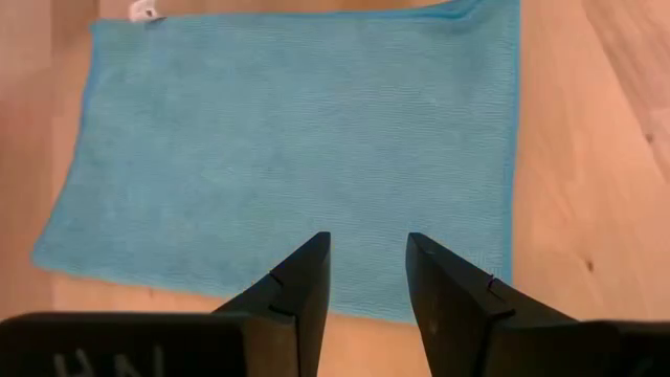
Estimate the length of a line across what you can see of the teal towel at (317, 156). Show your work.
True size ~ 29.8 cm
Edges: (76, 152), (512, 161)
Size in the image = sqrt((512 - 76)**2 + (161 - 152)**2) = 436 px
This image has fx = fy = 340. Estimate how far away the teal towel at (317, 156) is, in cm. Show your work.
Distance from the camera = focal length * true size / size in the image = 340 * 29.8 / 436 = 23.2 cm
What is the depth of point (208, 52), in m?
0.245
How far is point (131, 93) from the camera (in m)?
0.251
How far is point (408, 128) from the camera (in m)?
0.205
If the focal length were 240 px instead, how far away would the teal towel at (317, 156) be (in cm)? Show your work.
Distance from the camera = focal length * true size / size in the image = 240 * 29.8 / 436 = 16.4 cm
